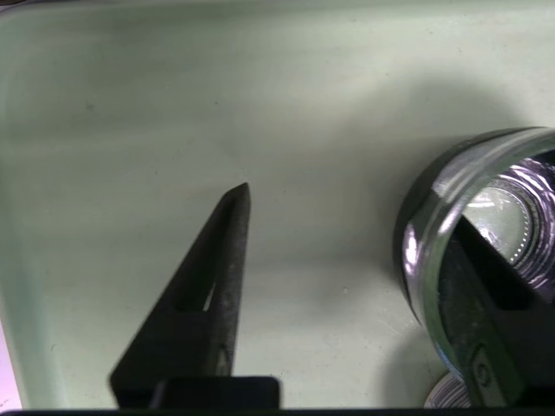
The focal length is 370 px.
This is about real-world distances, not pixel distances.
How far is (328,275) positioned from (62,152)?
0.109 m

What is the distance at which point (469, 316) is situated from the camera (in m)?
0.089

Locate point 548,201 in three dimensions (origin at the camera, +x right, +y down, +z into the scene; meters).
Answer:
(0.099, -0.002, 0.128)

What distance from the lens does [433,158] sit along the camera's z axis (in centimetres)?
13.3

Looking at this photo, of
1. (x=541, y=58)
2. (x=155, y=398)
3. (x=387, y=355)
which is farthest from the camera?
(x=387, y=355)

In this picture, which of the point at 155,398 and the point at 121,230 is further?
the point at 121,230

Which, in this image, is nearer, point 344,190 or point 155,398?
point 155,398

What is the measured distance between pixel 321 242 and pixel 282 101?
54 millimetres

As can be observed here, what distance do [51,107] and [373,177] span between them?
11.8 centimetres

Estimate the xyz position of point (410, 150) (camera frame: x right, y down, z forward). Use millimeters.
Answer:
(49, -21, 133)

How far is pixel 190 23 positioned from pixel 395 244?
0.107 metres

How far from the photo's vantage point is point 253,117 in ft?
0.441

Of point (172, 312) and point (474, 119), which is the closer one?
point (172, 312)

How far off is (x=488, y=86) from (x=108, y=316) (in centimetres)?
16.8

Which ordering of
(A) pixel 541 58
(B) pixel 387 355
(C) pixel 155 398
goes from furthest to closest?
(B) pixel 387 355
(A) pixel 541 58
(C) pixel 155 398

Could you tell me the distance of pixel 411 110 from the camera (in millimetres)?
130

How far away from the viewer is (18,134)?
140mm

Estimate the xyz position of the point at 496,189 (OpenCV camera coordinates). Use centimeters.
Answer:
(8.2, -0.7, 13.3)

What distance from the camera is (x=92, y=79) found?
0.442ft

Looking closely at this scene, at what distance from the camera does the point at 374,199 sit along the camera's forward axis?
137 millimetres

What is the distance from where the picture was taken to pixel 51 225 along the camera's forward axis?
147 mm

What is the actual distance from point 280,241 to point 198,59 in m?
0.071

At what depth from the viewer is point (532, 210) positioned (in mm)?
133
